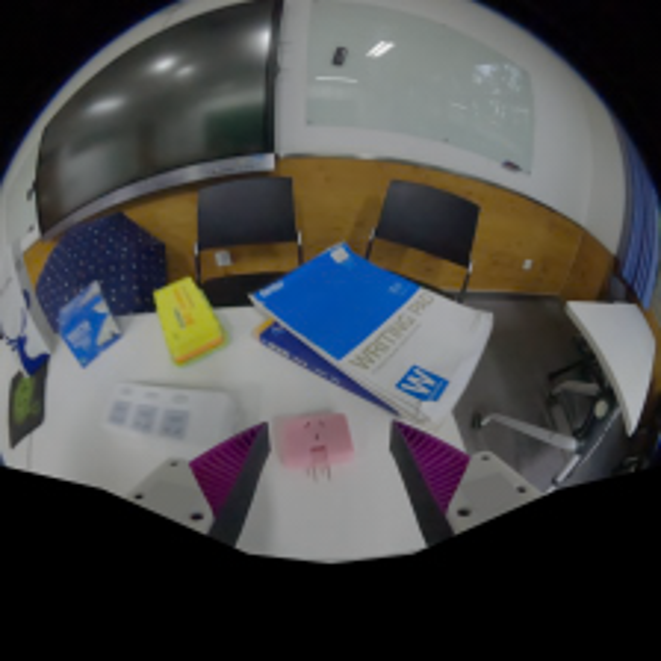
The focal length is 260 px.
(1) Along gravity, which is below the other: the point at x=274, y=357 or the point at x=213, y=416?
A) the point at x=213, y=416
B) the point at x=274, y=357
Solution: B
